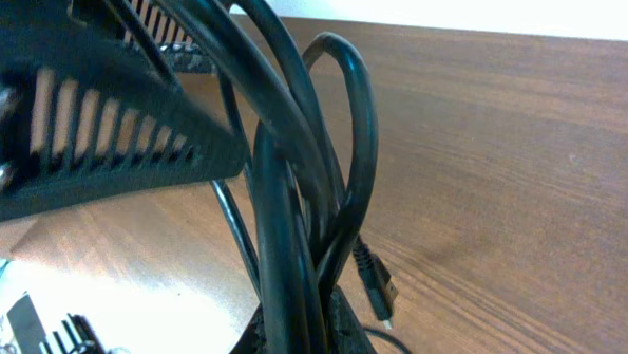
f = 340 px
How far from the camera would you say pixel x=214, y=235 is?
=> 552 mm
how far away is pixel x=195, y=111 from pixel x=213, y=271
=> 466 mm
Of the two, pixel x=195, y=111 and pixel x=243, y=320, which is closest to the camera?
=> pixel x=195, y=111
